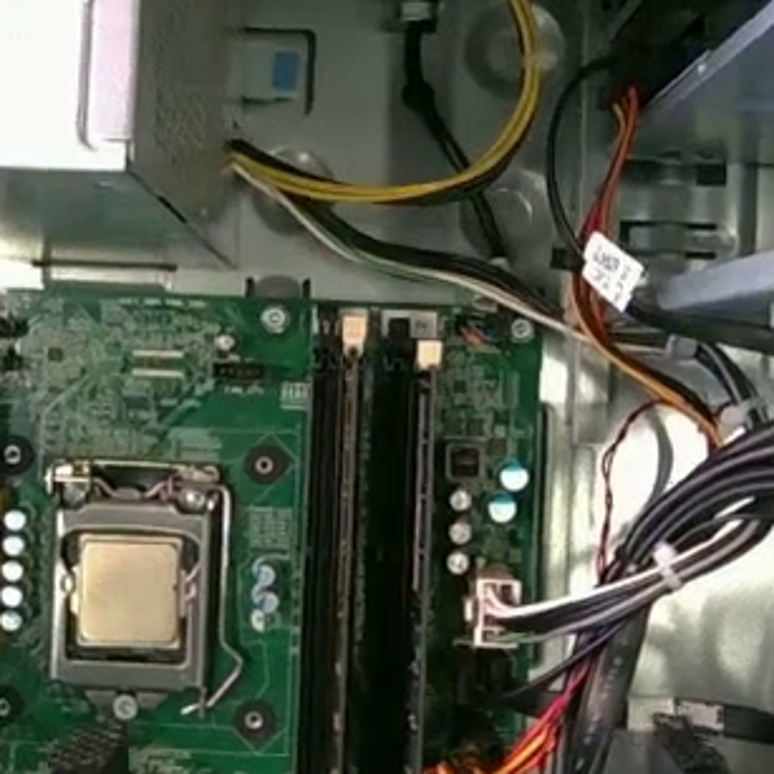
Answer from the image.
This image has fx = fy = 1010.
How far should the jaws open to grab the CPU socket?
49 mm

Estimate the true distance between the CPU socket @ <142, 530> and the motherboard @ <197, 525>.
16 mm

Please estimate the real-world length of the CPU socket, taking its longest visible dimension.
69 mm

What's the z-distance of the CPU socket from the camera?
290 mm

